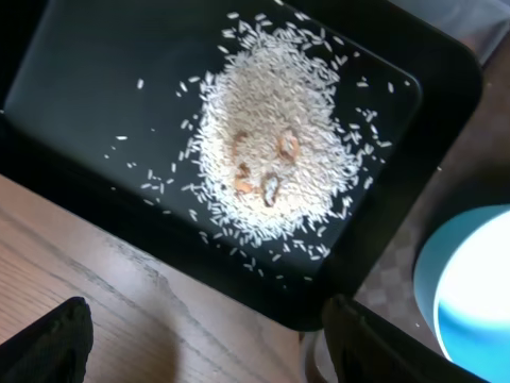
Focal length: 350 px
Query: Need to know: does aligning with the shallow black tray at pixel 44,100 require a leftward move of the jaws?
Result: yep
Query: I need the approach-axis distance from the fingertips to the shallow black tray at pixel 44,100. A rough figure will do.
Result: 7 inches
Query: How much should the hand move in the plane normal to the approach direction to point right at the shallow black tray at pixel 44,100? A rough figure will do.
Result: 4 inches left and 1 inch up
